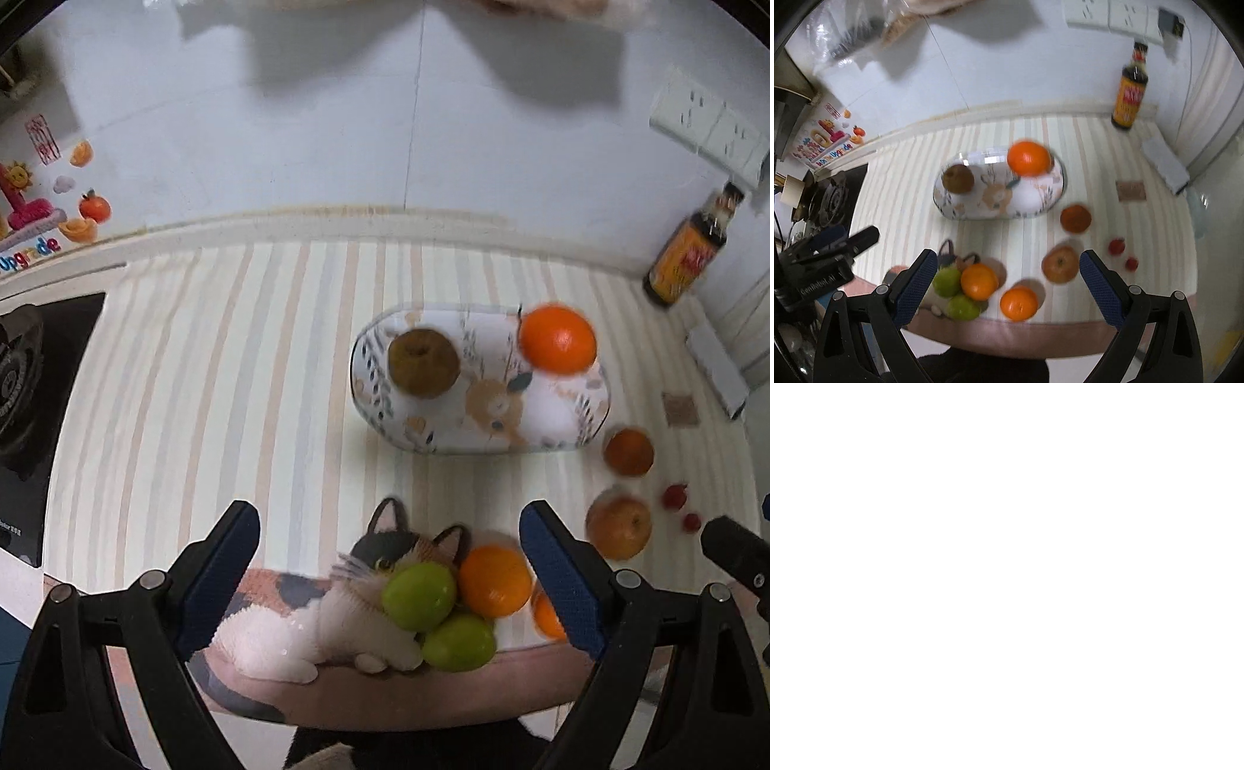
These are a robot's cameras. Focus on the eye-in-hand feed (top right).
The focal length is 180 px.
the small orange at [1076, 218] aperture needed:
5 centimeters.
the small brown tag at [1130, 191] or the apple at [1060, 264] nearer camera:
The apple.
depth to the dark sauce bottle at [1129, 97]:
29 centimeters.
